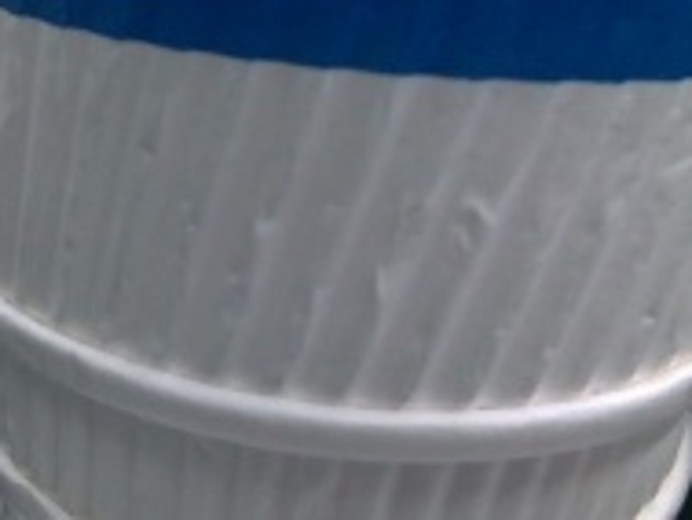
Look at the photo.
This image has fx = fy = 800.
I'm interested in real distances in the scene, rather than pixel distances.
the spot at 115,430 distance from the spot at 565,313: 28 millimetres
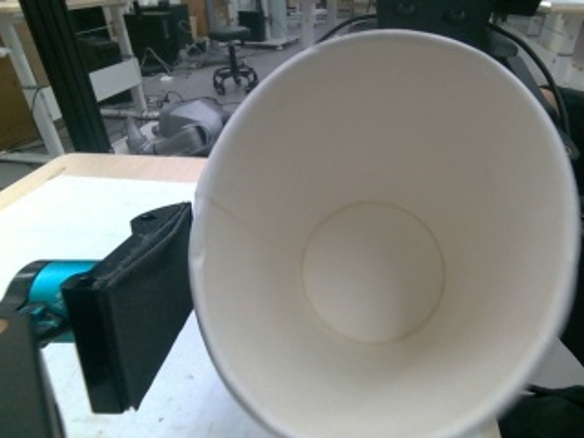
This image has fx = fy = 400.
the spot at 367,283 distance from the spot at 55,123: 2285 millimetres
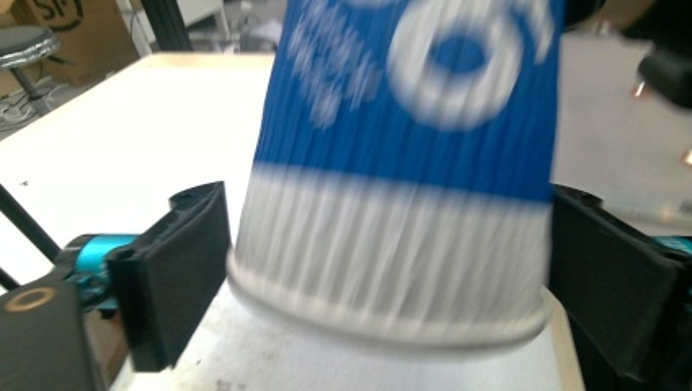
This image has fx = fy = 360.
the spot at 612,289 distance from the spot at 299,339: 158 millimetres
